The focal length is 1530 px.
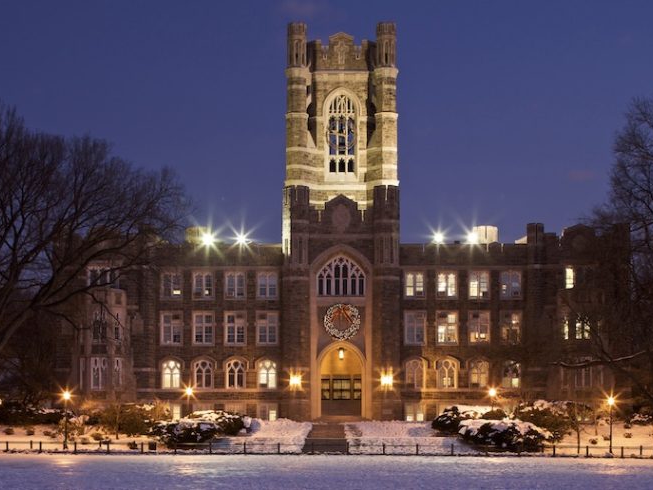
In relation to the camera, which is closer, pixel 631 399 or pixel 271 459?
pixel 271 459

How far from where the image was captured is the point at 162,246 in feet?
259

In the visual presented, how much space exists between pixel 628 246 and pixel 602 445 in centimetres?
926

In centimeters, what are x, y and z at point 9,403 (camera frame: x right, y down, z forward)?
(-1506, 753, 7294)

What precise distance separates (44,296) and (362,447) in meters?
15.1

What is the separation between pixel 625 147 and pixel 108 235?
78.4ft

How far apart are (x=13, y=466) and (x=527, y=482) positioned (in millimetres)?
16490

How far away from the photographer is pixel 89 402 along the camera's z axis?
78.3 meters

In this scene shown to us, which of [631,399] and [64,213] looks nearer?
[64,213]

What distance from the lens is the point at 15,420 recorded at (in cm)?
7199

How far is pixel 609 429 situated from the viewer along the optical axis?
70.2 meters

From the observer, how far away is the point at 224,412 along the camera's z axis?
71813 millimetres

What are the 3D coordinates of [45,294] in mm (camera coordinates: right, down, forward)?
(-10433, 1838, 56974)

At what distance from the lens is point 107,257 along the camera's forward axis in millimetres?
61893

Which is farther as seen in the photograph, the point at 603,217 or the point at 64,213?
the point at 603,217

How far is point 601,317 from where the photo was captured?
74656 mm

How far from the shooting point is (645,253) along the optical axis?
67.6 m

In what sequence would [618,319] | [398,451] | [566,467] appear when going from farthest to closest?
1. [618,319]
2. [398,451]
3. [566,467]

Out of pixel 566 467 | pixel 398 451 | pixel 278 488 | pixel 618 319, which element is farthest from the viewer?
pixel 618 319

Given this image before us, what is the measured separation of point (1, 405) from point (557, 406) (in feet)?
86.2

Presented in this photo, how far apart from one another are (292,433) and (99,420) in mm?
9199

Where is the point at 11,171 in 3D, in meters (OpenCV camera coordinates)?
(-11.46, -2.67, 55.83)

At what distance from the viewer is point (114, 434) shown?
67.2m
